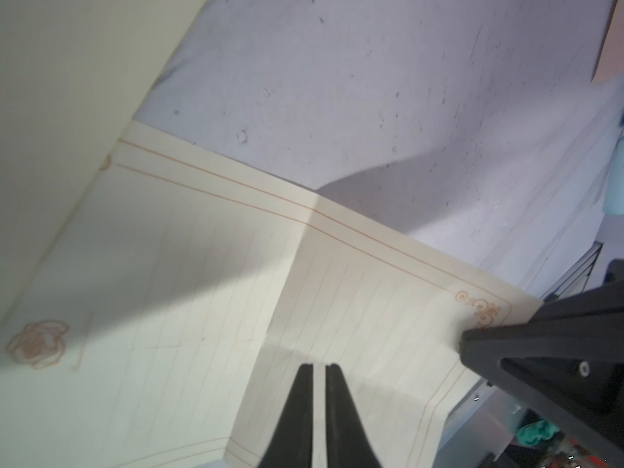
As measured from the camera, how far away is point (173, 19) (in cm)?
7.6

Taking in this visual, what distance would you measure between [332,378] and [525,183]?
26.3cm

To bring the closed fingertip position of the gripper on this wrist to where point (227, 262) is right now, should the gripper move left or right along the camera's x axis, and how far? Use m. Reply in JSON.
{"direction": "left", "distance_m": 0.039}

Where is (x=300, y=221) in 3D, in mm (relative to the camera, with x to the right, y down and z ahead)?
(-5, -5, 122)

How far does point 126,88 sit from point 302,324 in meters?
0.110

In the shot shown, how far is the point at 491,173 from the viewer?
0.655 ft

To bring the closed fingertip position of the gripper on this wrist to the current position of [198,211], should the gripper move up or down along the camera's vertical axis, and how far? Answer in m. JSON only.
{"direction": "up", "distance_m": 0.057}

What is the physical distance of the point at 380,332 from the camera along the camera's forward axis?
5.10 inches

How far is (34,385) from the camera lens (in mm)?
91

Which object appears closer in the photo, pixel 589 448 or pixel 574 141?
pixel 589 448

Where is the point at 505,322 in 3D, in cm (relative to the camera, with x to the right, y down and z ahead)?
(8.9, 3.8, 11.7)

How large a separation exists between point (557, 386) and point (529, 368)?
1.3 centimetres

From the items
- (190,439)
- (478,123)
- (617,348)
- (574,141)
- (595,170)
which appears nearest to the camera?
(617,348)

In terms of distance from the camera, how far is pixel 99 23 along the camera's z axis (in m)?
0.069

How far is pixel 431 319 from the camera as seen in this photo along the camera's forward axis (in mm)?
125

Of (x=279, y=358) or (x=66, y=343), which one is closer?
(x=66, y=343)

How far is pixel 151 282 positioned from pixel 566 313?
0.168 m

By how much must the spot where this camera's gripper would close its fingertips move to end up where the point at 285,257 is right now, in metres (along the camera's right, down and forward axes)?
(-0.017, -0.039, 0.030)

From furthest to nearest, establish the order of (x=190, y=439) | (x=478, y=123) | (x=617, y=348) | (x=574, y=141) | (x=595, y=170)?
(x=595, y=170)
(x=574, y=141)
(x=478, y=123)
(x=190, y=439)
(x=617, y=348)

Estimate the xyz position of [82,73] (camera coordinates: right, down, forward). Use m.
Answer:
(-0.060, -0.039, 0.070)

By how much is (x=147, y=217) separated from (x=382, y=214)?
0.369 feet

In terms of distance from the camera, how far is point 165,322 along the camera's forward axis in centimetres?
10.7

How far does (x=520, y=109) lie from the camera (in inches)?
7.49

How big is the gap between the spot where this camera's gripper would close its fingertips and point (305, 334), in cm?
3.8

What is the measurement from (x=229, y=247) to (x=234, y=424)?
0.098 metres

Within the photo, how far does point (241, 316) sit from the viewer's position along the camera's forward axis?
0.124 m

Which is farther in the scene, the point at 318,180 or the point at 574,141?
the point at 574,141
